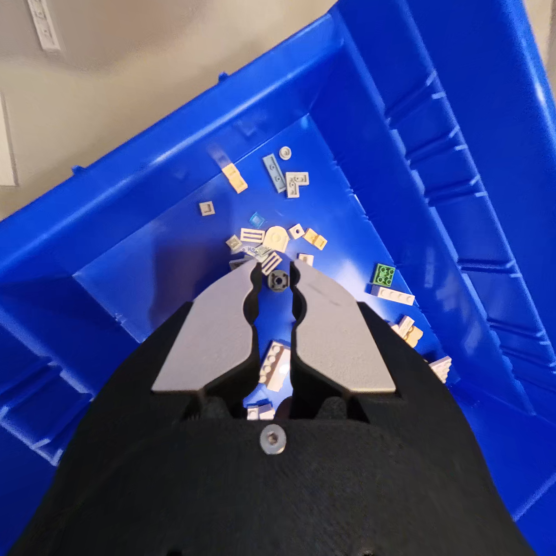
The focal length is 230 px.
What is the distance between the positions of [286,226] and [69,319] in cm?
13.6

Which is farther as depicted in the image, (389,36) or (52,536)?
(389,36)

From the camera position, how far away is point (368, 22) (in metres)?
0.097

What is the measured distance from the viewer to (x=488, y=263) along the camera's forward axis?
0.123 metres

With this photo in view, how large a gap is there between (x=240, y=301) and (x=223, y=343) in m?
0.022

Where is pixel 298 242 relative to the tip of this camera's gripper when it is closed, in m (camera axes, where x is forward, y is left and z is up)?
(0.024, -0.016, 0.017)

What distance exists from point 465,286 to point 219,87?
17.0 centimetres

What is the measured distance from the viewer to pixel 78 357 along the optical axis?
0.116 metres

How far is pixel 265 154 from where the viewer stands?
15.5 cm

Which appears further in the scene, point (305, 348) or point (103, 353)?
point (103, 353)

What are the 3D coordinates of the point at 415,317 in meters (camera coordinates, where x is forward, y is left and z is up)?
(0.197, -0.116, -0.034)

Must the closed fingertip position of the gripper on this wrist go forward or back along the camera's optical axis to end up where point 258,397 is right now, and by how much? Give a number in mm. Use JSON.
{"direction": "forward", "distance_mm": 31}

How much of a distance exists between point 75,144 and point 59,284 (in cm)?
8.1

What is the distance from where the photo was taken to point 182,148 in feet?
0.320

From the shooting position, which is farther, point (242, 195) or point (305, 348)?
point (242, 195)

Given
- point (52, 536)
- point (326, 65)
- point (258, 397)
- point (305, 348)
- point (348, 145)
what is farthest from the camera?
point (258, 397)

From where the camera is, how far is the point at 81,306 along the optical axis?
0.133 m

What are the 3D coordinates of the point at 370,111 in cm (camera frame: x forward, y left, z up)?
(12.1, -4.8, 8.7)

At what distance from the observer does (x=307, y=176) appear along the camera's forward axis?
6.26 inches

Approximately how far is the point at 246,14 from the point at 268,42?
0.062 feet

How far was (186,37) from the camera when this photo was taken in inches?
5.50

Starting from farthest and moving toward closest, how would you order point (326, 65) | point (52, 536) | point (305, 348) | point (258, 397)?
point (258, 397) → point (326, 65) → point (305, 348) → point (52, 536)

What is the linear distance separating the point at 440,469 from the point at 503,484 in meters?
0.178

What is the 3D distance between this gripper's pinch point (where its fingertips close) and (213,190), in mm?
64

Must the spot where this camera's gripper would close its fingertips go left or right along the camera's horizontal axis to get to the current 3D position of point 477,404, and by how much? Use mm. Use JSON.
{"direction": "right", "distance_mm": 167}

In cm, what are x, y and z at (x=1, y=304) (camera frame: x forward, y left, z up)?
(9.7, 11.5, -1.1)

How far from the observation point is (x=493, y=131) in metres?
0.088
